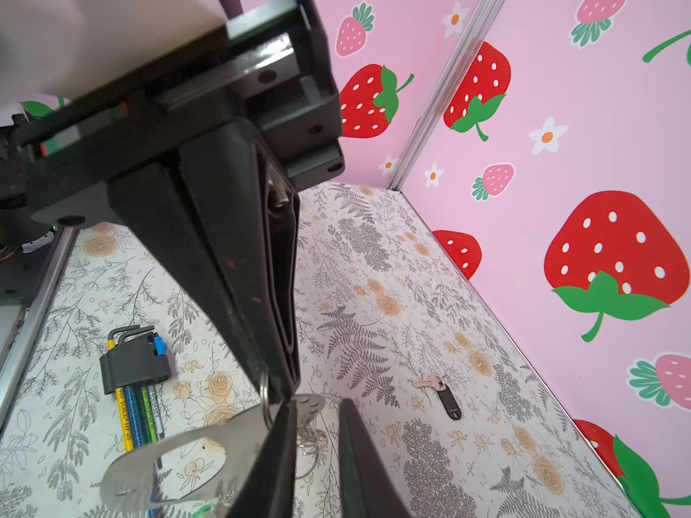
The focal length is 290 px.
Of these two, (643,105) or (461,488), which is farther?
(643,105)

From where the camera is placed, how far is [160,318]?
346 millimetres

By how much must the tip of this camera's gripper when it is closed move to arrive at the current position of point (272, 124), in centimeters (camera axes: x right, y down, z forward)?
(-1.4, -9.1, 0.1)

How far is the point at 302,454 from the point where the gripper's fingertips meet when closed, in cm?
26.6

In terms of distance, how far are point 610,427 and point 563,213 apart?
326 millimetres

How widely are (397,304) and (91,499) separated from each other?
0.449 metres

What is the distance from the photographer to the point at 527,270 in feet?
1.981

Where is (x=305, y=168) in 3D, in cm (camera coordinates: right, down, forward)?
(-1.8, -3.7, 12.4)

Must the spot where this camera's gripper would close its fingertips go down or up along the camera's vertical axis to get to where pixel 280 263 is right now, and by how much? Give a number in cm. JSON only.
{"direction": "up", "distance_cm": 4.6}

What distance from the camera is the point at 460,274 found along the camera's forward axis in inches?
27.69

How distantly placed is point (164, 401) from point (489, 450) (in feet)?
1.346

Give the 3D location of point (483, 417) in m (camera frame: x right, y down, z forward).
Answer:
(0.194, 0.212, 0.443)

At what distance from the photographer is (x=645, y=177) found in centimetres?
47.1

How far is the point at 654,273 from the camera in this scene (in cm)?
46.2

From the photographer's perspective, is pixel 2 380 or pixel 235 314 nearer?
pixel 235 314

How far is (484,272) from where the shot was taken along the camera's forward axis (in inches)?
26.68

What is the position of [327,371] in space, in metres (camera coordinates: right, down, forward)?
(-0.026, 0.140, 0.390)

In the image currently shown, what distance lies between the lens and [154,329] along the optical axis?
0.334 m

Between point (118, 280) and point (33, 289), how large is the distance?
8.1cm

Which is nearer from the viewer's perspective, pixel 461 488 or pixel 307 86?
pixel 307 86

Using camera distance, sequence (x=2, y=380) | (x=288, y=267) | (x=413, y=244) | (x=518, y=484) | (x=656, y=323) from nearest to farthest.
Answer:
1. (x=288, y=267)
2. (x=2, y=380)
3. (x=518, y=484)
4. (x=656, y=323)
5. (x=413, y=244)

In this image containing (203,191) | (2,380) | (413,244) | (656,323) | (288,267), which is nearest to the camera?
(203,191)

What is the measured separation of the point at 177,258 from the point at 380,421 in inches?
14.21

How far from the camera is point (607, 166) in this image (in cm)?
50.7

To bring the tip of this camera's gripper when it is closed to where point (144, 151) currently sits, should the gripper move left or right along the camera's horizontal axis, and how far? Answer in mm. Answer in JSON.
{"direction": "left", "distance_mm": 45}

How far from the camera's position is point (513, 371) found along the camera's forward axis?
0.534 metres

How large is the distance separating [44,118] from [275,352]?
97mm
